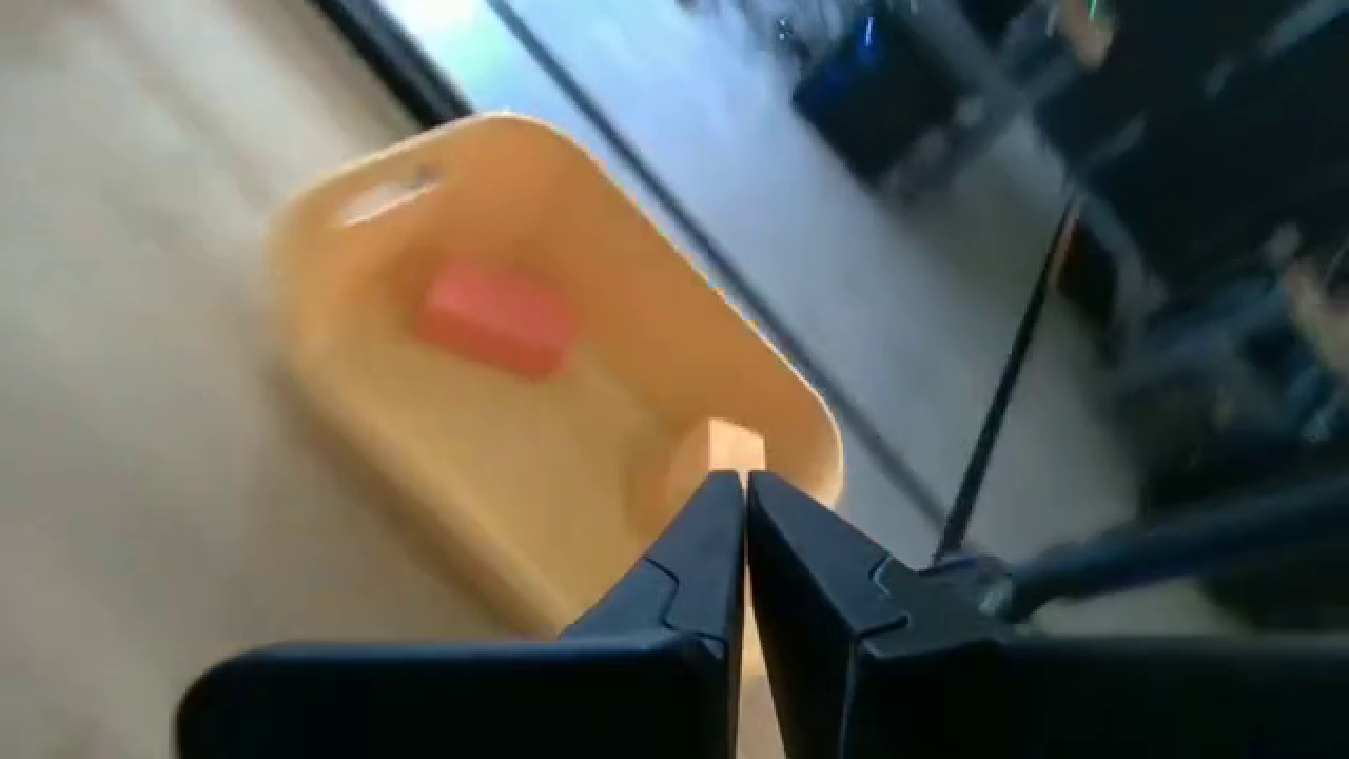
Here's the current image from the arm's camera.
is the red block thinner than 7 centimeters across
yes
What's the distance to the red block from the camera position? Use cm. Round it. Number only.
28
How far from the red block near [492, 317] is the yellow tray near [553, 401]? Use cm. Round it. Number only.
5
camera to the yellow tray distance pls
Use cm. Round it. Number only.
31
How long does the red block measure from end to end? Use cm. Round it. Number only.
6
